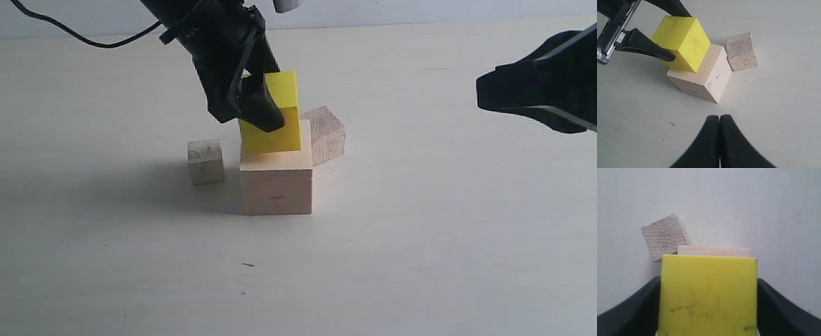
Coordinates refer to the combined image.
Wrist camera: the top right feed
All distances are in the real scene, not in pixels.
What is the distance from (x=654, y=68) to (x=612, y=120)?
143mm

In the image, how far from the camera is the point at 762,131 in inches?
14.02

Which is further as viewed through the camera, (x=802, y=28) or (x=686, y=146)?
(x=802, y=28)

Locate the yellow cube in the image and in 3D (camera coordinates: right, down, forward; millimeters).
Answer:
[685, 42], at (-32, -58, 292)

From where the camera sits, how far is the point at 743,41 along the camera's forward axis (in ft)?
1.289

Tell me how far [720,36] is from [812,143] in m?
0.287

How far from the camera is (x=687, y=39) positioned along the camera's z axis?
0.965 feet

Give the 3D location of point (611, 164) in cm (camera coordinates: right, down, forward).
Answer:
(-18.7, 15.4, 42.6)

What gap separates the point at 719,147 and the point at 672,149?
1.033 feet

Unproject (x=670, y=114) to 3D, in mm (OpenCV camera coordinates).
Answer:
(-77, 61, 432)

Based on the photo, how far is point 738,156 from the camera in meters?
0.077

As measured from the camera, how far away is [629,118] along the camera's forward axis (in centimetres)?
46.2

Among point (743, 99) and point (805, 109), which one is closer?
point (805, 109)

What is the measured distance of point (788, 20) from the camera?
0.441 metres

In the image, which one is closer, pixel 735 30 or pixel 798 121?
pixel 798 121

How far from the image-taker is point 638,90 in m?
0.491

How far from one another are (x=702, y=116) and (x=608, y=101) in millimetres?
243

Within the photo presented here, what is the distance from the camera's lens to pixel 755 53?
0.431 m
